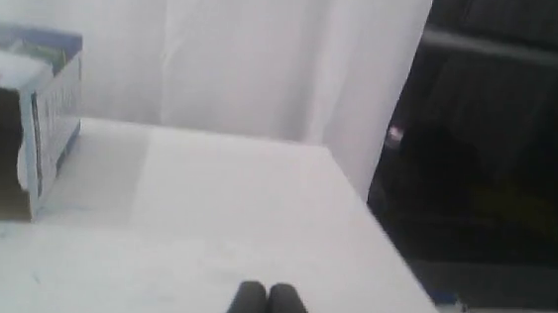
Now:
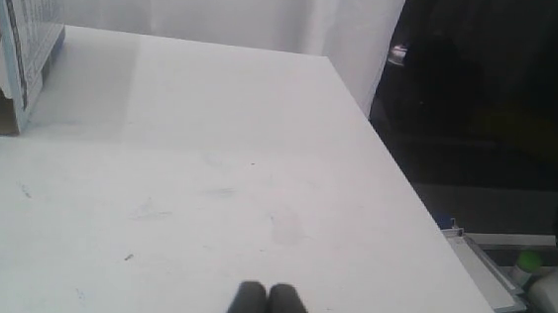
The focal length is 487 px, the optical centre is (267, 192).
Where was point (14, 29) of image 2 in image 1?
[36, 128]
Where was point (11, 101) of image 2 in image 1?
[27, 192]
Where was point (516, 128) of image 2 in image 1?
[514, 203]
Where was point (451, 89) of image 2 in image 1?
[447, 166]
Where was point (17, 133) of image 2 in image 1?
[30, 219]
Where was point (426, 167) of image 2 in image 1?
[427, 242]
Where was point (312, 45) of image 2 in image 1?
[313, 134]
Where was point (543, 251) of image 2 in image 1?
out of view
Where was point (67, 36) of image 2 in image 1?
[82, 129]
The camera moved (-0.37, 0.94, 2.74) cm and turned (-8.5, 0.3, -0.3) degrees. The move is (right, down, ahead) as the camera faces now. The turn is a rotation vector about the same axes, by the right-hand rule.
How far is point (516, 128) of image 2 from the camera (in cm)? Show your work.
In image 1: (514, 203)
Lens distortion: small
Without the rotation = (514, 203) rotated by (8.5, -0.3, 0.3) degrees = (513, 132)
Disparity in y = 132 - 128 = 4 px, too small to triangulate
Estimated depth ~ 217.2 cm
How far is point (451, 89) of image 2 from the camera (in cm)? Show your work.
In image 1: (447, 166)
Lens distortion: small
Without the rotation = (447, 166) rotated by (8.5, -0.3, 0.3) degrees = (448, 94)
Disparity in y = 94 - 89 = 5 px, too small to triangulate
Estimated depth ~ 208.4 cm
